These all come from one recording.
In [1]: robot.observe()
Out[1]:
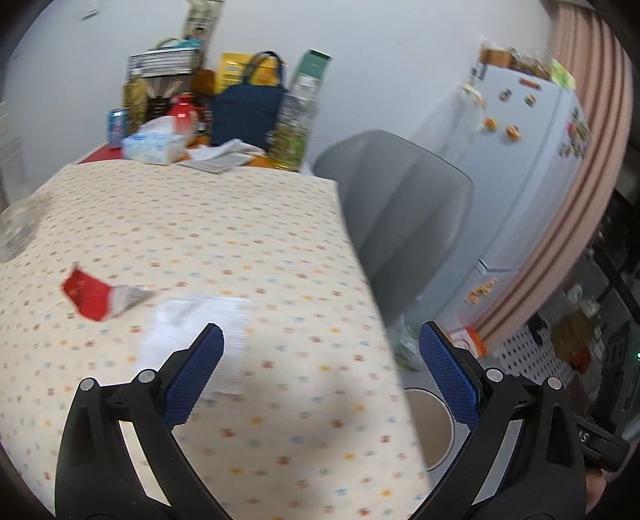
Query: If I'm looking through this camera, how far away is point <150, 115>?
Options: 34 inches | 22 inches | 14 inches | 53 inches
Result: 22 inches
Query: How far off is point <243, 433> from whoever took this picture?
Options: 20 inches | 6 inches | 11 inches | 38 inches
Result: 6 inches
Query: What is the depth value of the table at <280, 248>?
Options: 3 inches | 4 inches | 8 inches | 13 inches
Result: 13 inches
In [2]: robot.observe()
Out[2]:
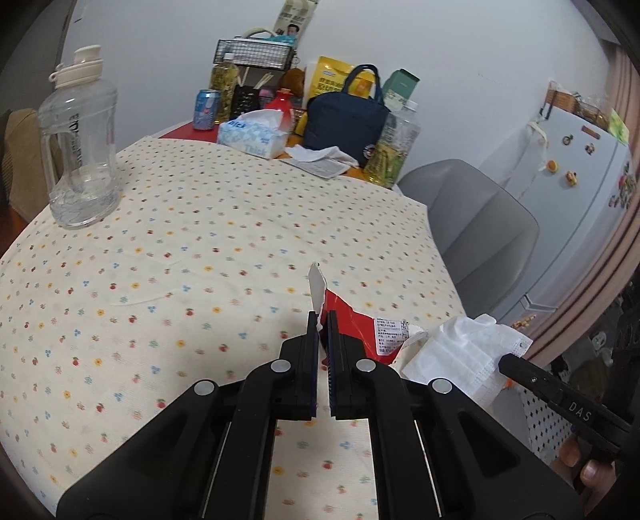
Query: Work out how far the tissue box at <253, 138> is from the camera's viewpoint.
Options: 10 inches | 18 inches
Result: 18 inches
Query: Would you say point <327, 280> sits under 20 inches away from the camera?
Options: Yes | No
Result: Yes
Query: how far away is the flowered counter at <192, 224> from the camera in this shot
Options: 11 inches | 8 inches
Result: 11 inches
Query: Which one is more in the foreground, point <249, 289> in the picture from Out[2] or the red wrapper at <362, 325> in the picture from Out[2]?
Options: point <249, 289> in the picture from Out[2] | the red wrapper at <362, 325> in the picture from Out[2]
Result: the red wrapper at <362, 325> in the picture from Out[2]
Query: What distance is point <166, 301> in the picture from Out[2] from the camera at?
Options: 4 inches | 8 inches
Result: 8 inches
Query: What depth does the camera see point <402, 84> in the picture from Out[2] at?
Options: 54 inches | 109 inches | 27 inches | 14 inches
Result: 27 inches
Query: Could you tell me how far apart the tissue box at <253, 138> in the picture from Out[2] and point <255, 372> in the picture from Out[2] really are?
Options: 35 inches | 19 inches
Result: 19 inches
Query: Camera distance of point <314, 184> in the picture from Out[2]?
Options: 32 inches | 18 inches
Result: 18 inches
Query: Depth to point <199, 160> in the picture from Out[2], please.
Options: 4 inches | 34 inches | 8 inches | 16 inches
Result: 16 inches
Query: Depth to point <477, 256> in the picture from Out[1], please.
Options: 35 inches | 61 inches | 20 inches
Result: 35 inches
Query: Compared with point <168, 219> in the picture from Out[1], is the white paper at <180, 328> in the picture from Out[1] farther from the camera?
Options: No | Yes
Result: No
